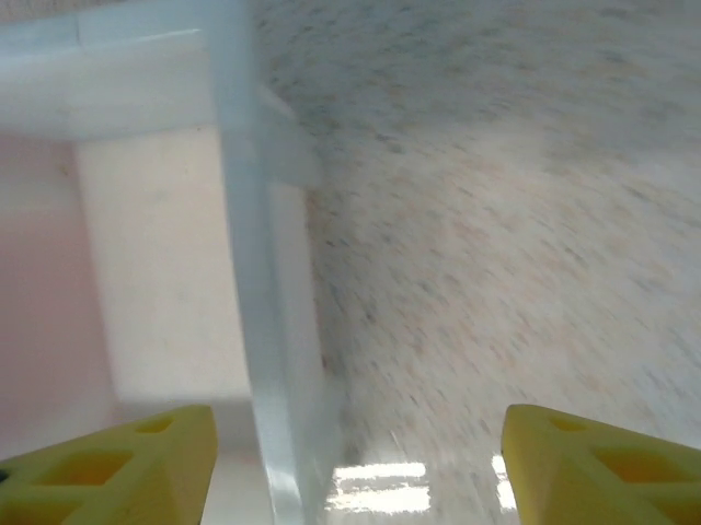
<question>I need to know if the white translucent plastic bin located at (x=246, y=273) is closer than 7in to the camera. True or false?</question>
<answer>true</answer>
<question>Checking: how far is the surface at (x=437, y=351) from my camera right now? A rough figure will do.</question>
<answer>18cm</answer>
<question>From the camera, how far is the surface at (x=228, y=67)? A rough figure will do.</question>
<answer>9cm</answer>
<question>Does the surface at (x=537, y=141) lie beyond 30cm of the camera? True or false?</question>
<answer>false</answer>
